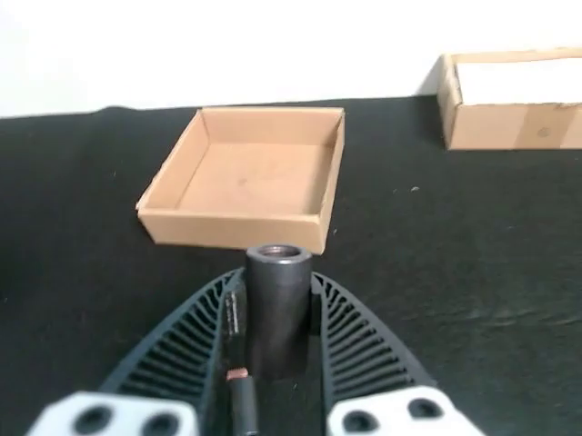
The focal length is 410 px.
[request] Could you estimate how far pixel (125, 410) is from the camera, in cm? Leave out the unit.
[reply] 7.3
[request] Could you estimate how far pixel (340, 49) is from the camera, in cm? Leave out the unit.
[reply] 46.9
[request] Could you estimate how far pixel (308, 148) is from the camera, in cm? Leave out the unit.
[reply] 44.2
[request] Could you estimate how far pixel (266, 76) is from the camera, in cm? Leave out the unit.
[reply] 49.8
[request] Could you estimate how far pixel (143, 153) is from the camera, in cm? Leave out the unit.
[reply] 46.9
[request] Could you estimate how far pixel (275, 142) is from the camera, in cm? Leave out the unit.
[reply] 44.9
